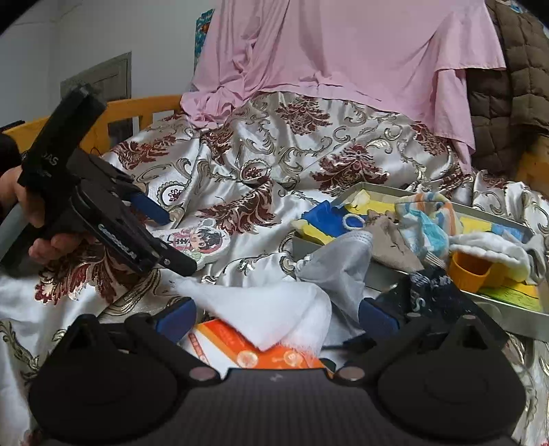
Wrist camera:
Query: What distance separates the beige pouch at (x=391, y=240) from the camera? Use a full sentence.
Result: Along the camera's viewing axis, the beige pouch at (x=391, y=240) is 256 mm out.
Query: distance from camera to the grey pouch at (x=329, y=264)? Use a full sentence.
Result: The distance from the camera to the grey pouch at (x=329, y=264) is 190 mm.
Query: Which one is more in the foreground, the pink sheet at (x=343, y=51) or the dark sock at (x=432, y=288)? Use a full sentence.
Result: Of the pink sheet at (x=343, y=51) and the dark sock at (x=432, y=288), the camera is closer to the dark sock.
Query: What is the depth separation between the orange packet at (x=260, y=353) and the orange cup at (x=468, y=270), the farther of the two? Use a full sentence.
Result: The camera's distance to the orange cup at (x=468, y=270) is greater than its distance to the orange packet at (x=260, y=353) by 73 mm.
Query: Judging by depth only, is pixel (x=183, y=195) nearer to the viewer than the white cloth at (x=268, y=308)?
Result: no
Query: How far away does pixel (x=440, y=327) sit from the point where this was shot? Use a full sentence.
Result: Seen from the camera, pixel (x=440, y=327) lies at a depth of 78 mm.
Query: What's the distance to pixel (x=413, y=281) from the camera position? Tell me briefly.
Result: The range from the camera to pixel (x=413, y=281) is 165 mm.
